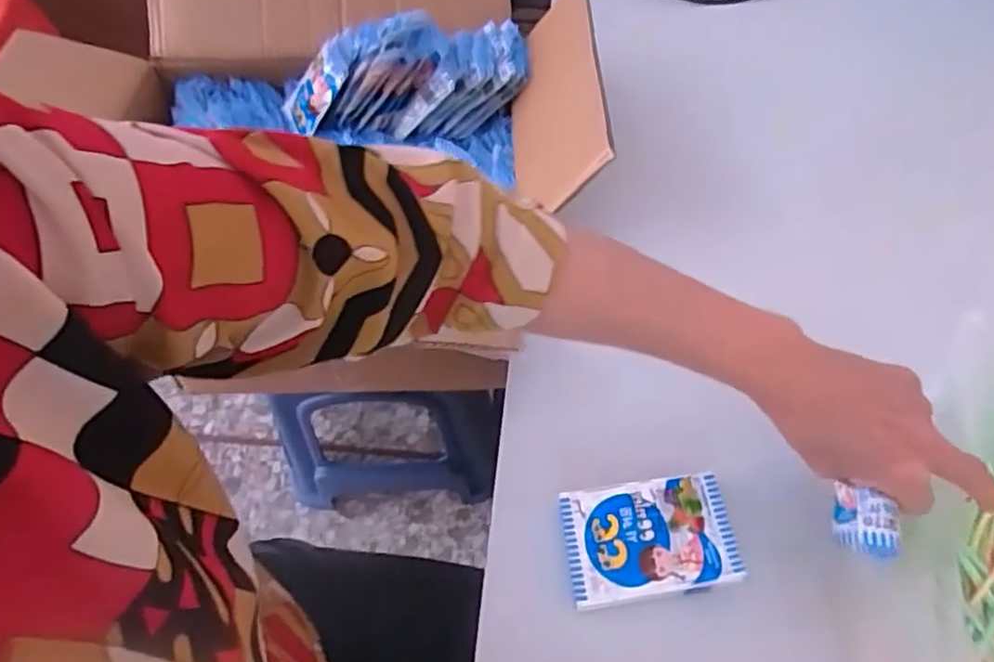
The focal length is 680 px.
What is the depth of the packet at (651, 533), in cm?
44.4
